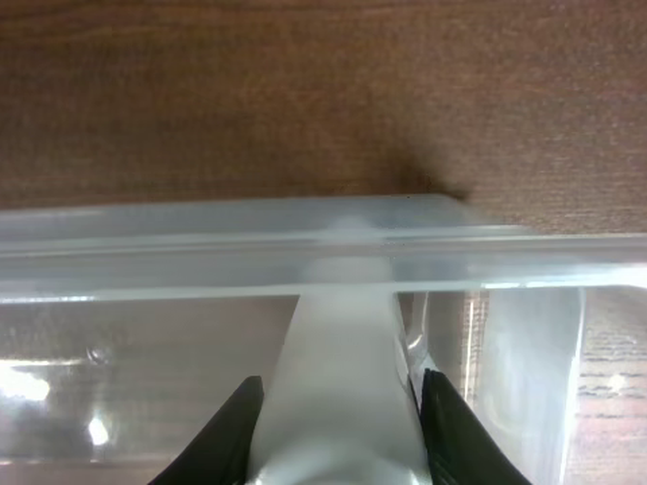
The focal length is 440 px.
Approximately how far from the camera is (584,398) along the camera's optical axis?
0.183m

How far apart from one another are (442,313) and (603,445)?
0.098 meters

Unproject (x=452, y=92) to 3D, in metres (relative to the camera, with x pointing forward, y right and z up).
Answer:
(0.149, 0.044, 0.052)

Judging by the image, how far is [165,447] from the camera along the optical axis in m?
0.193

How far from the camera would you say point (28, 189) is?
0.161 metres

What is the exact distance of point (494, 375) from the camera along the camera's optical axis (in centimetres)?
17.9

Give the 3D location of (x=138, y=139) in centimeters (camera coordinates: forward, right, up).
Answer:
(15.5, -6.6, 3.7)

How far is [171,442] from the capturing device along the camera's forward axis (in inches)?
7.55

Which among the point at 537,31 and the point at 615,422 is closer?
the point at 537,31

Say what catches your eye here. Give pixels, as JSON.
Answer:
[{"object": "white bottle", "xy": [339, 336]}]

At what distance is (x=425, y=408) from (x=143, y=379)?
0.462 ft

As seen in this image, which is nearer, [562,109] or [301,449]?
[301,449]

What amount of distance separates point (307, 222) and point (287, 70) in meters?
0.053

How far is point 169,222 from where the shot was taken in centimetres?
16.1

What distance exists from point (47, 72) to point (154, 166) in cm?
4.7

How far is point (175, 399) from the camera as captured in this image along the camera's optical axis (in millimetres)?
185

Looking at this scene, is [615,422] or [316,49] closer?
[316,49]

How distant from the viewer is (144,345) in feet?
0.582
